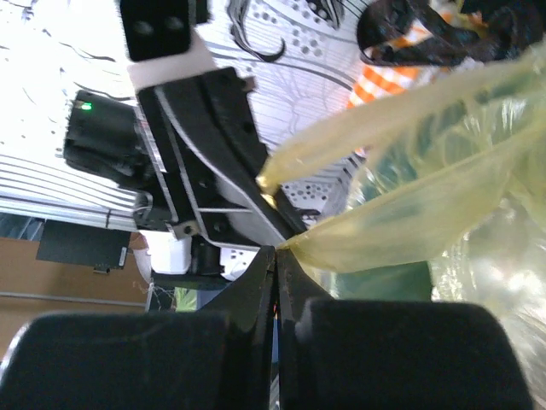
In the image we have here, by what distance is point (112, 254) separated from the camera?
36.26 inches

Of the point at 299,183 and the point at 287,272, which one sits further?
the point at 299,183

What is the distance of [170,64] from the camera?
16.9 cm

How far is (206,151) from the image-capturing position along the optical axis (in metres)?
0.167

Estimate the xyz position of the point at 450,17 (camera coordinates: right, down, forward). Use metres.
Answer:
(0.275, -0.301, 0.513)

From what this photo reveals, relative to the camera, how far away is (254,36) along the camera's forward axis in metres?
0.624

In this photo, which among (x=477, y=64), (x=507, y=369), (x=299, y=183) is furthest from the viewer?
(x=299, y=183)

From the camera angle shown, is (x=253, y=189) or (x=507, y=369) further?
(x=253, y=189)

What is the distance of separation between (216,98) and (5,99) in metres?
0.628

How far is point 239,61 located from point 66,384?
27.03 inches

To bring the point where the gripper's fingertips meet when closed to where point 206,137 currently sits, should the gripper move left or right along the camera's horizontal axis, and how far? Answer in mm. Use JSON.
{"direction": "left", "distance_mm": 34}

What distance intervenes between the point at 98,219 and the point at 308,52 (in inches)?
23.08

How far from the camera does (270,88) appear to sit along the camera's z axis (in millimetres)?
688

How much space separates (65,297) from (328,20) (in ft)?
9.826

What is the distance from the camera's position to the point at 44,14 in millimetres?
531

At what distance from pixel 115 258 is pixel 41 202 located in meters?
0.274

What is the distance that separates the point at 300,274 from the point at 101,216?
0.763 m

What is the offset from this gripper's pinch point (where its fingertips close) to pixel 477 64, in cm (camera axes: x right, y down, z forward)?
(31.3, -24.2, 35.6)

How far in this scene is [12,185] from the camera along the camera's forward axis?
0.674 m

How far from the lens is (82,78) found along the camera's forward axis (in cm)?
59.4

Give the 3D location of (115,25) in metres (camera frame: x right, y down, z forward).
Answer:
(-0.272, -0.316, 0.561)

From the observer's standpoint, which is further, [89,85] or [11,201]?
[11,201]

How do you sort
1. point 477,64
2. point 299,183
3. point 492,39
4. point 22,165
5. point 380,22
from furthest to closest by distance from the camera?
point 299,183, point 22,165, point 380,22, point 477,64, point 492,39

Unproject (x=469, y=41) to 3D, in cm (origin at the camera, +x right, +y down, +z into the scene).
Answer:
(28.5, -24.5, 47.7)

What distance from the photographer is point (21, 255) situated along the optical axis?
8.877 ft

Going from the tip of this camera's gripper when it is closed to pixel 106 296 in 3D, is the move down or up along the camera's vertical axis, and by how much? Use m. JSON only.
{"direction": "down", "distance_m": 0.751}

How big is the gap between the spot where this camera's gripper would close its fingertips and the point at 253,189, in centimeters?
3.8
